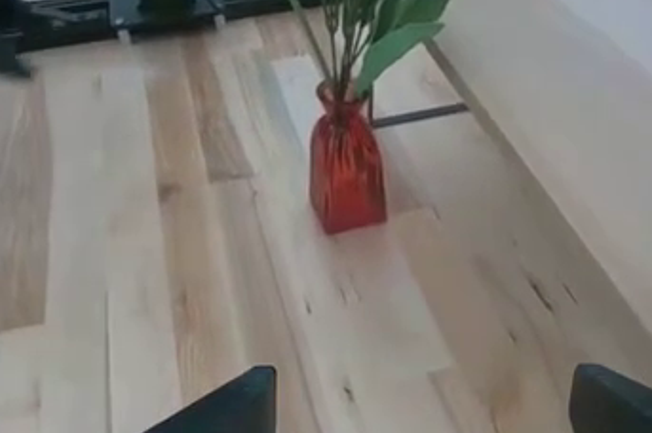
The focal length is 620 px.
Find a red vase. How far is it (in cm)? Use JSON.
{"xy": [346, 156], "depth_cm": 45.2}
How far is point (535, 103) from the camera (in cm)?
34.4
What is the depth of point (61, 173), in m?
0.538
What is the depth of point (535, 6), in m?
0.422
